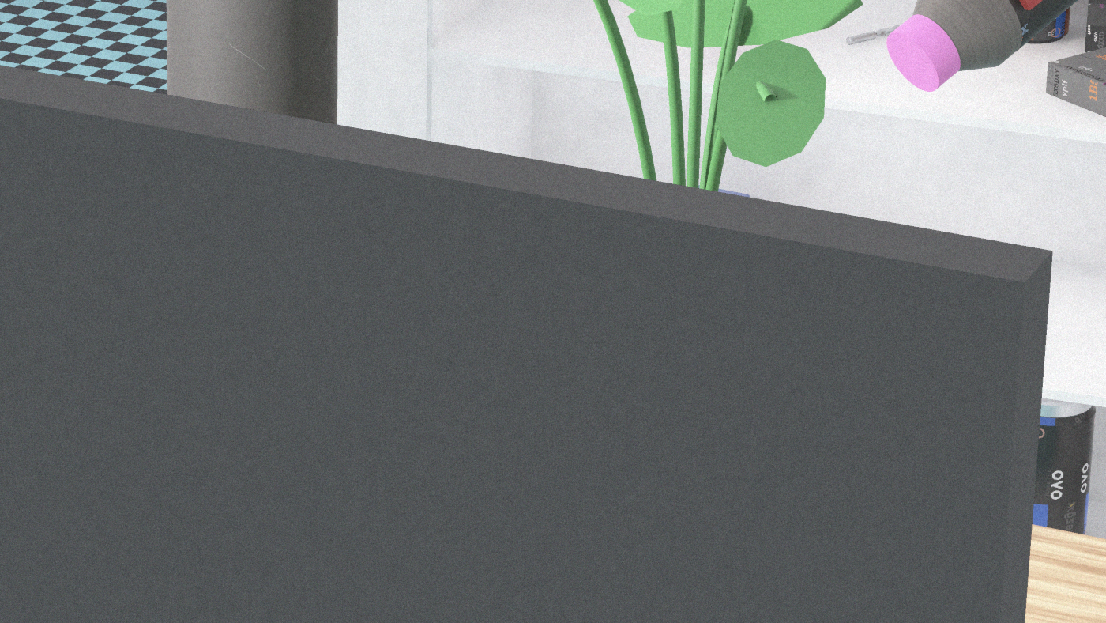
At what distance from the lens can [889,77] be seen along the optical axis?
11.565 ft

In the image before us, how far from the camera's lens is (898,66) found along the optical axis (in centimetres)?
175.6

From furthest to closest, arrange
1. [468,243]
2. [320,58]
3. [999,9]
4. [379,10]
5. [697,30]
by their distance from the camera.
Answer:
[379,10] → [999,9] → [320,58] → [697,30] → [468,243]

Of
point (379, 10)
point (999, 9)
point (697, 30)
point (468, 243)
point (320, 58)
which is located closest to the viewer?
point (468, 243)

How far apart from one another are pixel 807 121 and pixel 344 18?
214.2 centimetres

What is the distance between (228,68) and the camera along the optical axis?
4.604 feet

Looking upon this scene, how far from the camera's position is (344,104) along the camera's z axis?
3.341 m

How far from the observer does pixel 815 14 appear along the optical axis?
133.7 cm

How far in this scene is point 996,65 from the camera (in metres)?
1.754

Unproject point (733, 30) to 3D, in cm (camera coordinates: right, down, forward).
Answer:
(5.7, -8.8, 131.6)

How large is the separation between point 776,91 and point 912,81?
0.549 meters

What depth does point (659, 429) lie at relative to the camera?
93.6cm

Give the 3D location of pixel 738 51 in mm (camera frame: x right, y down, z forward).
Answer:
(158, -221, 3575)

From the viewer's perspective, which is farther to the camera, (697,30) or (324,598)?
(697,30)

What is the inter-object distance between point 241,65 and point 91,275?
0.425 m

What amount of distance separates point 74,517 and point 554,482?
130 mm

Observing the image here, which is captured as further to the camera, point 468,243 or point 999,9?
point 999,9

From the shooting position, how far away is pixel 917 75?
1.748 m

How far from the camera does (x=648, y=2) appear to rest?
125.5cm

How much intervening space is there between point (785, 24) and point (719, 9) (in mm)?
32

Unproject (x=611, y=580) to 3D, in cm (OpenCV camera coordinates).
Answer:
(1.3, 6.1, 95.5)

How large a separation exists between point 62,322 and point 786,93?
29.3 cm

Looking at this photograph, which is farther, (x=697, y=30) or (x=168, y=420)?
(x=697, y=30)
